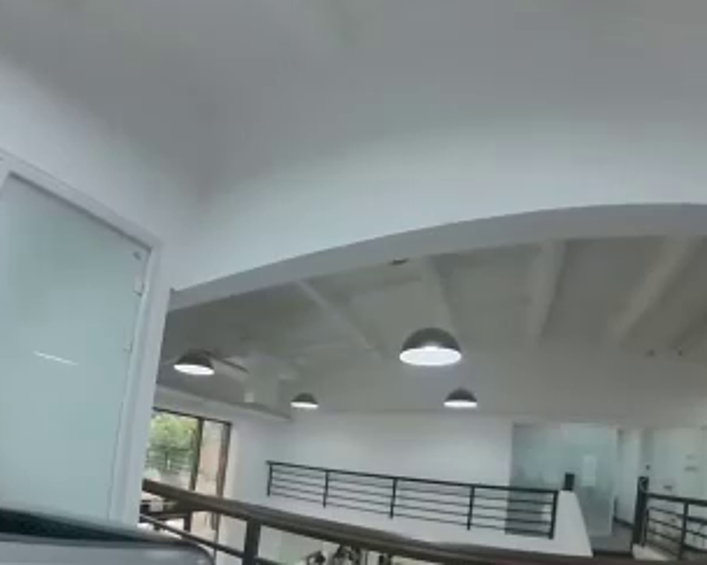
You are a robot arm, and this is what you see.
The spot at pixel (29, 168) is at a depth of 4.3 feet.
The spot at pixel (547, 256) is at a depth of 15.9 feet.
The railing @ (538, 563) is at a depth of 3.0 feet.
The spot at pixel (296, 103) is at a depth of 8.3 feet.
